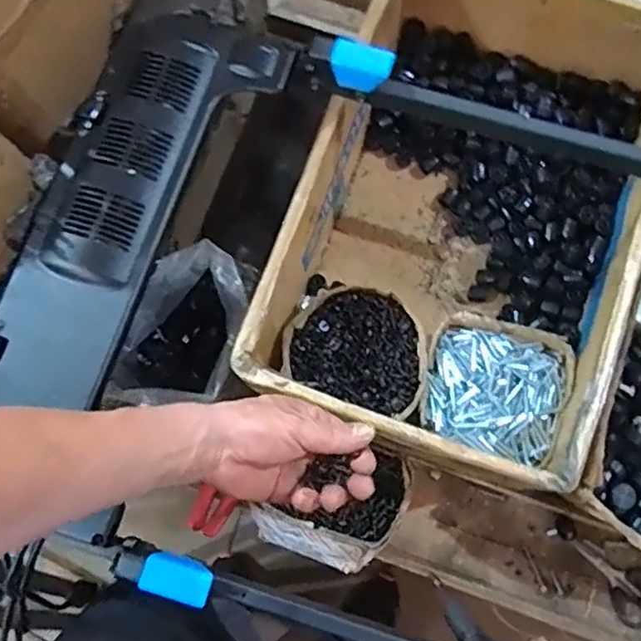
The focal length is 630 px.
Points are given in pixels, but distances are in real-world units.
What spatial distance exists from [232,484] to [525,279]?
448 mm

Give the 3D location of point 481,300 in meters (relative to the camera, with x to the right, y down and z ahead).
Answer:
(0.202, -0.024, 0.778)

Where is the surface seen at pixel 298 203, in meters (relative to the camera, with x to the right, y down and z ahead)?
(-0.021, -0.117, 0.641)

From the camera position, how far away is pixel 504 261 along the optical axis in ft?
2.560

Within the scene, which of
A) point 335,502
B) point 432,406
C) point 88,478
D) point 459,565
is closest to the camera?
point 88,478

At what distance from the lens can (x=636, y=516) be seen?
0.638m

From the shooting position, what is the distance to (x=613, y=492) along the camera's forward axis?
0.646m

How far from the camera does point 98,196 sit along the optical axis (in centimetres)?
59.3

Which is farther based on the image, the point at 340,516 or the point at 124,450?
the point at 340,516

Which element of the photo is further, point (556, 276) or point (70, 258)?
point (556, 276)

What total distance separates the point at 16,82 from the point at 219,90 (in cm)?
19.5

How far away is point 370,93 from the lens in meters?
0.615

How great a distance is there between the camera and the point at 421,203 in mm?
822

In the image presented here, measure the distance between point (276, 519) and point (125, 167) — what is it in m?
0.386

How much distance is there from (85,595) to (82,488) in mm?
406

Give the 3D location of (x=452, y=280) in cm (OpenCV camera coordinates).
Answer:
(16.8, -5.0, 79.4)

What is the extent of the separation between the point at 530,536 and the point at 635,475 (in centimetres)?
15.9

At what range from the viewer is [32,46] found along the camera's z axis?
2.074 feet

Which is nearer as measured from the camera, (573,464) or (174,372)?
(573,464)

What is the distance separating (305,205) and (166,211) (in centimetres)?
14.2

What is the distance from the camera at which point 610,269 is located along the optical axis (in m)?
0.704

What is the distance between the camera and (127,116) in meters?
0.608

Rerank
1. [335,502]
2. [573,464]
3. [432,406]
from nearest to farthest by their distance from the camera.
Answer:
[335,502]
[573,464]
[432,406]
